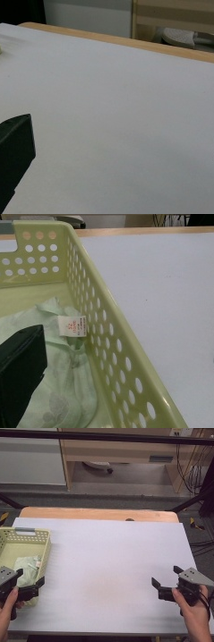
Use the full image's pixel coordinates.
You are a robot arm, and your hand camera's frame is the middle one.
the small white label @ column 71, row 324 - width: 2.6 centimetres
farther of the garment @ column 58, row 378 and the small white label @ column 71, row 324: the small white label
